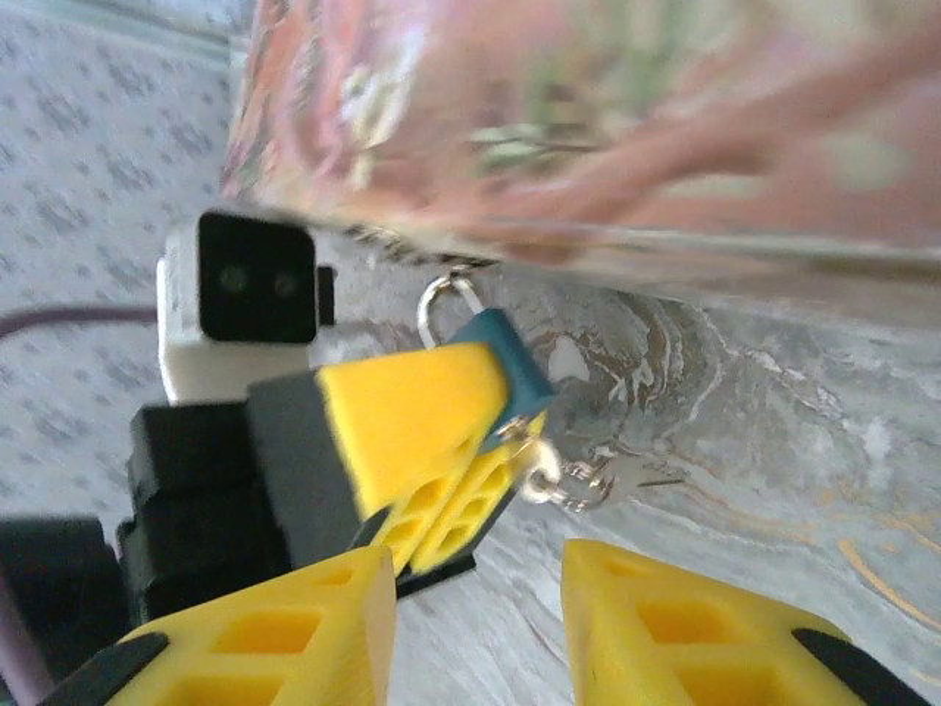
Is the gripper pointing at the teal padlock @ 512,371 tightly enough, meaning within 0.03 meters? yes
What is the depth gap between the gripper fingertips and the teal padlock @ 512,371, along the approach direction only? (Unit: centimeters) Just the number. 4
